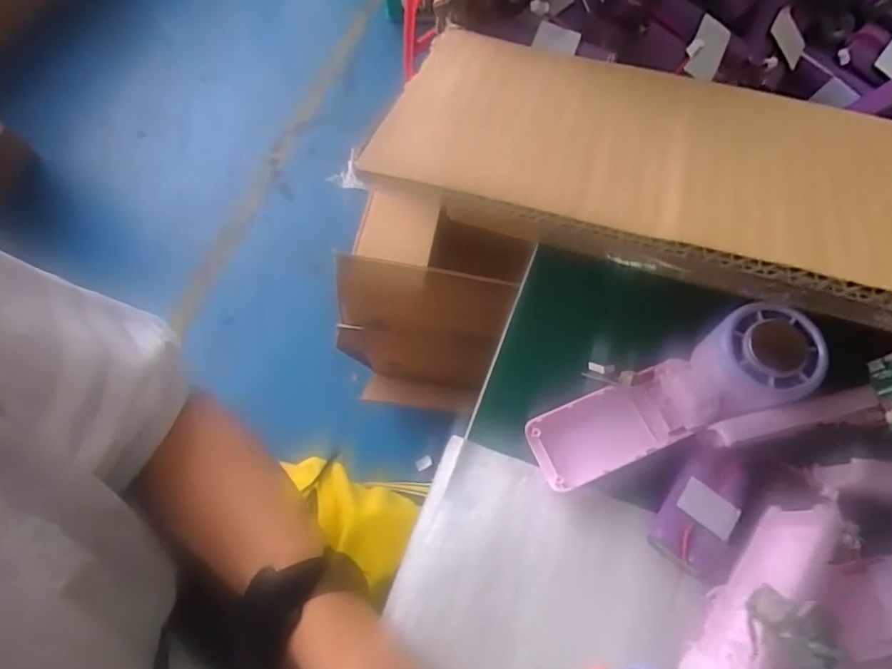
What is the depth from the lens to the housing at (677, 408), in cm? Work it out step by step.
Edges: (540, 469), (819, 330)
Actual span across the line of sight ≈ 17.6 cm
Apparent span = √((819 - 540)² + (469 - 330)²) = 312 px
Focal length ≈ 540 px
Depth = focal length · actual span / apparent span = 540 · 17.6 / 312 = 30.5 cm
